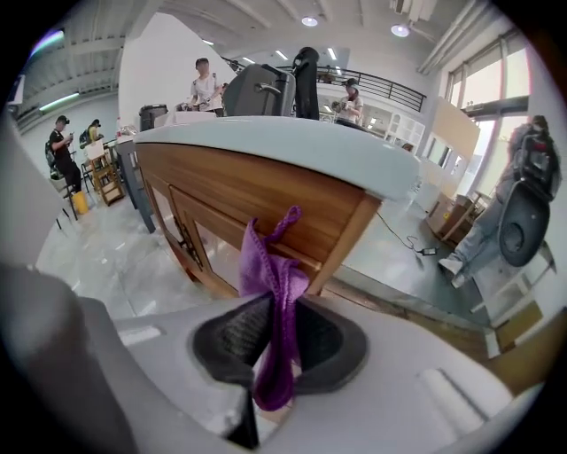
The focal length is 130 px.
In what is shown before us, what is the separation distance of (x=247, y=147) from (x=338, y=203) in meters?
0.083

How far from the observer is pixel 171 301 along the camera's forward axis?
0.589 meters

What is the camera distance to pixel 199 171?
5.70 inches

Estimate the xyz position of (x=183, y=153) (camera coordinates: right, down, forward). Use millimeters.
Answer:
(-136, -97, 145)

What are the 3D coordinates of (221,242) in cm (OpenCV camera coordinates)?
(-10.0, 2.8, 20.5)

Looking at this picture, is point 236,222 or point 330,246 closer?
point 330,246

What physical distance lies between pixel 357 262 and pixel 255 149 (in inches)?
29.36

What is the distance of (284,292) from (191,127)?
0.633 feet

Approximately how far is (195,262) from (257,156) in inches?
14.58

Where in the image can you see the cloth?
(282, 324)

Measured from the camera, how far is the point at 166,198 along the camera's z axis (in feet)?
0.846

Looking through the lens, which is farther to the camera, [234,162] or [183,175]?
[183,175]

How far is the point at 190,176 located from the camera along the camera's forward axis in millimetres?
160

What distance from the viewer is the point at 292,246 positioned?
0.133 m

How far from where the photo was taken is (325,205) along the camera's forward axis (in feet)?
0.309

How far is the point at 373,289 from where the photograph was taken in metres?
0.609

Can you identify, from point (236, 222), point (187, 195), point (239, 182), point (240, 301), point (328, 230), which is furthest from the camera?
point (187, 195)

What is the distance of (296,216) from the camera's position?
120mm
